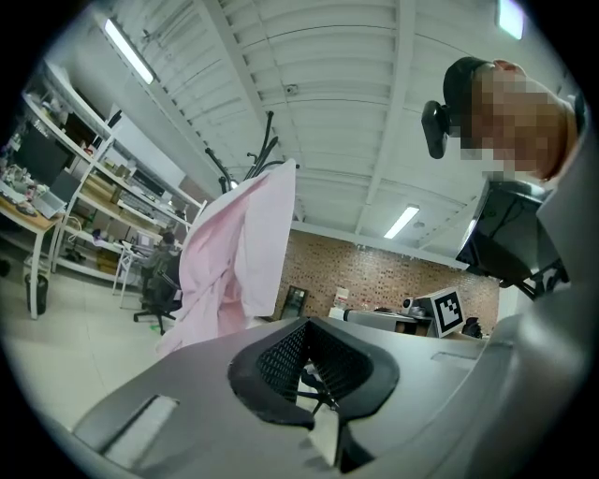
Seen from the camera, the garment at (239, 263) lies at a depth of 0.24 m.
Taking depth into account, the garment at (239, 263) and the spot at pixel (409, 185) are 2.40 m apart.
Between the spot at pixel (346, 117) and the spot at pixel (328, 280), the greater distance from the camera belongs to the spot at pixel (328, 280).
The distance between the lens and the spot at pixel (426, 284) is 2.59 m.
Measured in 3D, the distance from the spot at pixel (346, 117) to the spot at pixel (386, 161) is 0.66 m.
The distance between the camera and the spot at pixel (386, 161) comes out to 1.37 m.
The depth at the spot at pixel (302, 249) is 3.48 m.
